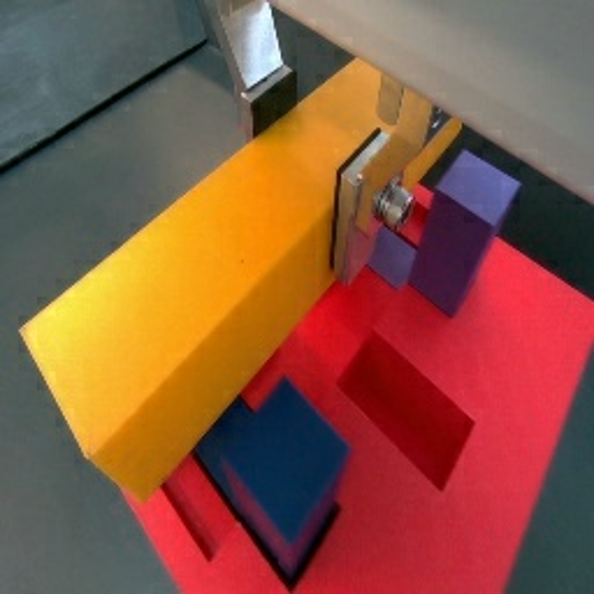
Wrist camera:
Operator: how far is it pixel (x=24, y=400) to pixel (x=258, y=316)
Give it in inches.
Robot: approx 8.7 in
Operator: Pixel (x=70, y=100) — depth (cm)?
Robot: It's about 37.6 cm away.
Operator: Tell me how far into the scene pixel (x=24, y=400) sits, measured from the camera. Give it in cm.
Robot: 24.1 cm from the camera.
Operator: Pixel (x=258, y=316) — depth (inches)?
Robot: Approximately 4.3 in.
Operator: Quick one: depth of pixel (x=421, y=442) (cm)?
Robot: 21.8 cm.
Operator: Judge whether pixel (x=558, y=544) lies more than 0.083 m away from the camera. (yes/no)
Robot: Yes
